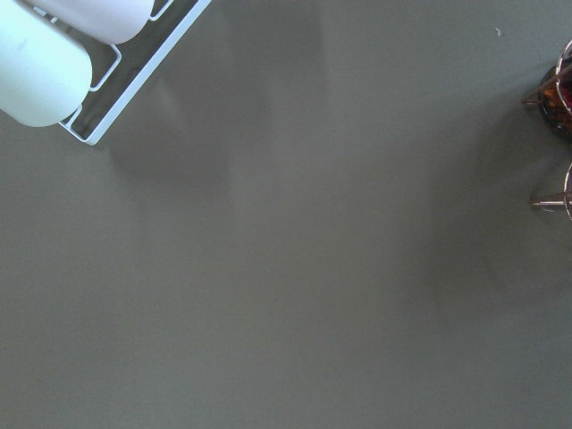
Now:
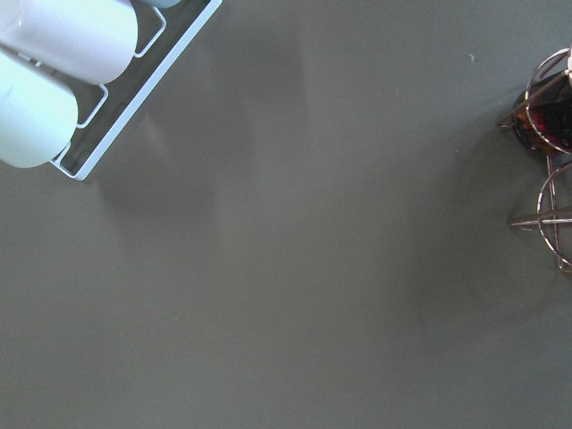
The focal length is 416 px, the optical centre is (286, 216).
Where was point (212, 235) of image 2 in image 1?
[225, 206]
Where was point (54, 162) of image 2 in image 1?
[64, 124]
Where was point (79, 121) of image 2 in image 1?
[92, 85]
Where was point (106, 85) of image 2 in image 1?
[120, 46]
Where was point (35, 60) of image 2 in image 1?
[50, 15]
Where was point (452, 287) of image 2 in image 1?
[469, 266]
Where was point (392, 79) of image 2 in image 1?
[416, 51]
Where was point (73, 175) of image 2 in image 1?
[84, 139]
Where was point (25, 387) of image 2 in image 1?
[32, 353]
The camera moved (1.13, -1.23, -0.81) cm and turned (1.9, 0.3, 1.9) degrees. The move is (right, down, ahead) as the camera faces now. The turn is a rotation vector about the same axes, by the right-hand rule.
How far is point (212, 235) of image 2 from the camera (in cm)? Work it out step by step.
Match in image 1: (225, 206)
Lens distortion: small
Without the rotation = (225, 206) rotated by (-1.9, -0.3, -1.9) degrees = (223, 222)
Disparity in y = 222 − 235 = -13 px
Pixels from centre = 222 − 216 = 6 px
Depth = (focal length × move down − pixels from centre × move ahead) ÷ disparity = (416 × (-1.23) − 6 × (-0.81)) ÷ (-13) = (-511.68 − (-4.86)) ÷ (-13) = -506.82 ÷ (-13) = 39.0 cm
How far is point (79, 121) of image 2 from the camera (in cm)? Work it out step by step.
Match in image 1: (92, 85)
Lens distortion: small
Without the rotation = (92, 85) rotated by (-1.9, -0.3, -1.9) degrees = (87, 106)
Disparity in y = 106 − 121 = -15 px
Pixels from centre = 106 − 216 = -110 px
Depth = (focal length × move down − pixels from centre × move ahead) ÷ disparity = (416 × (-1.23) − (-110) × (-0.81)) ÷ (-15) = (-511.68 − 89.1) ÷ (-15) = -600.78 ÷ (-15) = 40.1 cm
